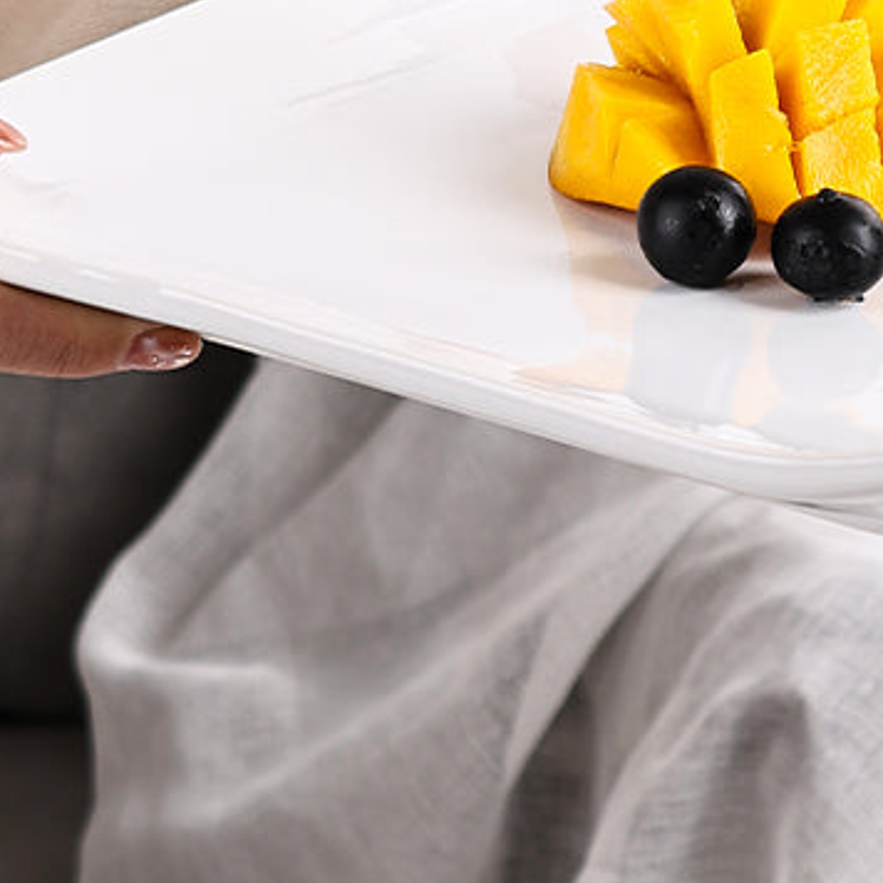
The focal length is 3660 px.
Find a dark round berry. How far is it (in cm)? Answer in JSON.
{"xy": [695, 226], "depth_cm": 61.5}
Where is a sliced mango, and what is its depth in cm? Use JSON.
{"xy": [809, 102], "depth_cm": 64.6}
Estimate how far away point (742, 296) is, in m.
0.617
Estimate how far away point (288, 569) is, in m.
0.970
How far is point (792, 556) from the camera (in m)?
0.796
